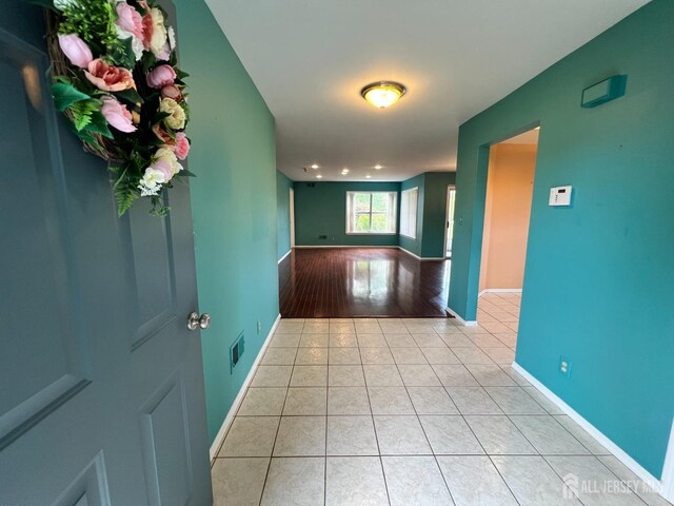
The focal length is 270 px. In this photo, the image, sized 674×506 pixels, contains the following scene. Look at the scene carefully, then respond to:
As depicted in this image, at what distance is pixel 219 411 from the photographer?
5.38 ft

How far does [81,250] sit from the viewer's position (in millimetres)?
589

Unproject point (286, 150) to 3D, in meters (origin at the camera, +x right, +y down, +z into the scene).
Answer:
(-0.86, -1.77, 4.71)

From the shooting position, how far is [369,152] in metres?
4.86

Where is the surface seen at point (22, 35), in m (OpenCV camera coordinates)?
(-0.56, -0.38, 0.48)

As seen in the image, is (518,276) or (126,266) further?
(518,276)

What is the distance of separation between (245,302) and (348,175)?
6.50m

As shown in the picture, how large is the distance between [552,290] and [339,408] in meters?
1.80

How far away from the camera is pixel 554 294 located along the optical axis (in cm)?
204

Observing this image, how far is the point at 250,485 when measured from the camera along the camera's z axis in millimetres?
1375

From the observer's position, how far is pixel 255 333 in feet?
7.87

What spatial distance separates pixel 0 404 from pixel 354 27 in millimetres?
2046

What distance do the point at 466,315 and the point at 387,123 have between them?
2.53 m

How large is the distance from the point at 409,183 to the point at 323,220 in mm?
3096

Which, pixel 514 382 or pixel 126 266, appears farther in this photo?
pixel 514 382

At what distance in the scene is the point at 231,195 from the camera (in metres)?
1.81

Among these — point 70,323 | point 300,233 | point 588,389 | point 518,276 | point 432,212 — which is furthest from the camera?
point 300,233

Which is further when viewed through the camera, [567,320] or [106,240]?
[567,320]

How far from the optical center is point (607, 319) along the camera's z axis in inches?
64.2

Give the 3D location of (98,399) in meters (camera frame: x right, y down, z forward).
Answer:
(-0.54, 0.33, 0.62)

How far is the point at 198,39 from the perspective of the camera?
134 centimetres

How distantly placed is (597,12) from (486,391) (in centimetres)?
248

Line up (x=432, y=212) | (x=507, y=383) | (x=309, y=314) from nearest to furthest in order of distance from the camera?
(x=507, y=383) < (x=309, y=314) < (x=432, y=212)
